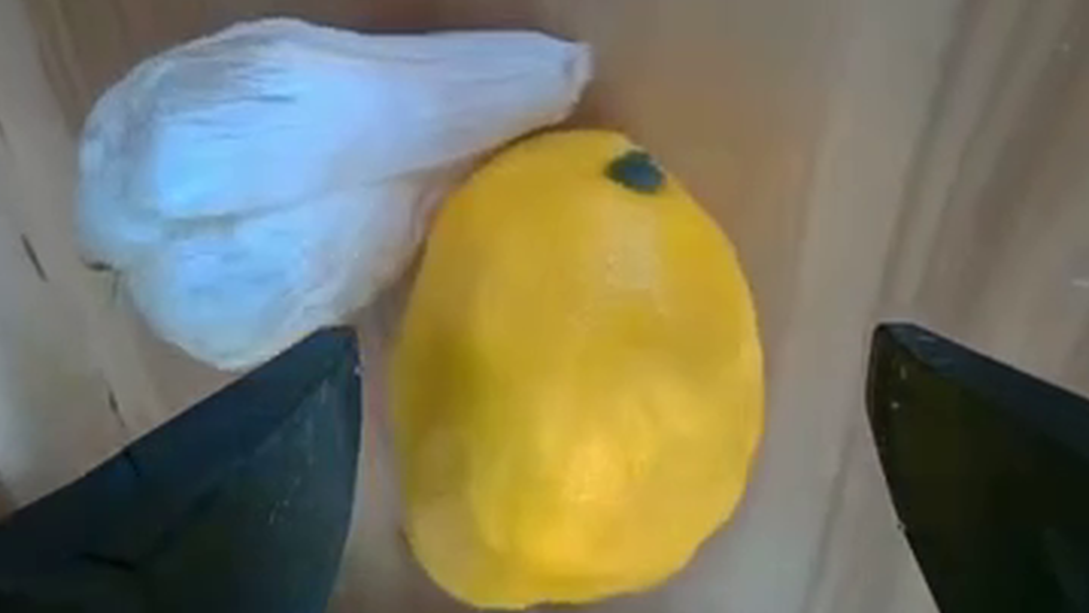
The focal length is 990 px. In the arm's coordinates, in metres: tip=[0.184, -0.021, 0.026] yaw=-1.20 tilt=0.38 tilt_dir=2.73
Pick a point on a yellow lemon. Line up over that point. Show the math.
Yellow lemon: at (577, 362)
Spot straight below the gripper: (635, 367)
Gap right in the picture ≈ -0.006 m
Gap up in the picture ≈ 0.001 m
Picture right, in the arm's axes = (cos(yaw), sin(yaw)) = (cos(-1.20), sin(-1.20)) = (0.362, -0.932)
Picture up, in the arm's axes = (-sin(yaw), cos(yaw)) = (0.932, 0.362)
Move = gap right × picture right + gap up × picture up = -0.006 × (0.362, -0.932) + 0.001 × (0.932, 0.362) = (-0.001, 0.006) m
Goal = tip + move = (0.184, -0.021) + (-0.001, 0.006) = (0.183, -0.015) m
Length of the move = √((-0.001)² + 0.006²) = 0.006 m
Lined up before the move (within 0.02 m)? 0.006 < 0.02, so yes
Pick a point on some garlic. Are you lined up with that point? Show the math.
Garlic: at (283, 138)
Spot straight below the gripper: (635, 367)
Gap right in the picture ≈ -0.040 m
Gap up in the picture ≈ 0.022 m
Picture right, in the arm's axes = (cos(yaw), sin(yaw)) = (cos(-1.20), sin(-1.20)) = (0.362, -0.932)
Picture up, in the arm's axes = (-sin(yaw), cos(yaw)) = (0.932, 0.362)
Move = gap right × picture right + gap up × picture up = -0.040 × (0.362, -0.932) + 0.022 × (0.932, 0.362) = (0.006, 0.045) m
Goal = tip + move = (0.184, -0.021) + (0.006, 0.045) = (0.190, 0.024) m
Length of the move = √(0.006² + 0.045²) = 0.045 m
Lined up (within 0.02 m)? 0.045 ≥ 0.02, so no
